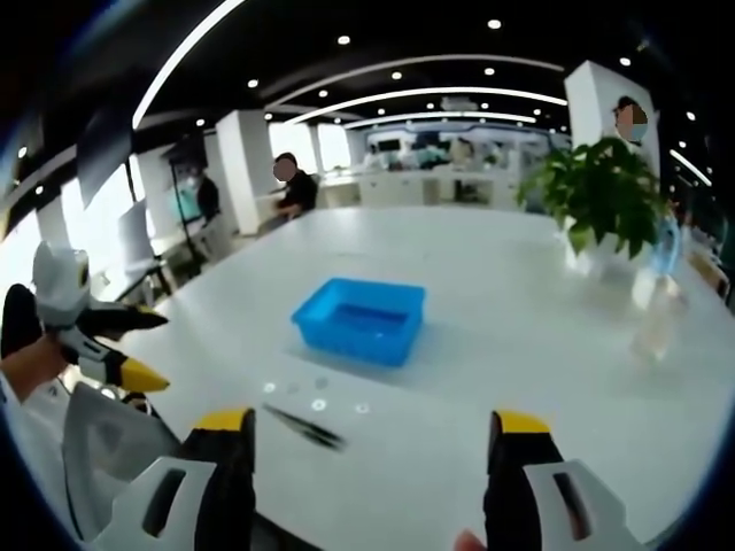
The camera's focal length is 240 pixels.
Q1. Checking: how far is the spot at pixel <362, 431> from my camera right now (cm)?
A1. Its depth is about 23.1cm.

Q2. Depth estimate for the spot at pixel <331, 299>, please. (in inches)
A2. The camera is 16.4in from the spot at pixel <331, 299>.

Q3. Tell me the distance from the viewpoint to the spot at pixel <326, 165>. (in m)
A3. Roughly 4.872m from the viewpoint.

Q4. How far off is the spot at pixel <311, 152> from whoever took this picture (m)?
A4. 4.837m from the camera.

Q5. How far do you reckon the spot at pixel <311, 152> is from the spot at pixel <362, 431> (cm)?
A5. That's roughly 588.5cm.

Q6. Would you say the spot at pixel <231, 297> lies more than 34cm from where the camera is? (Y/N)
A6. Y

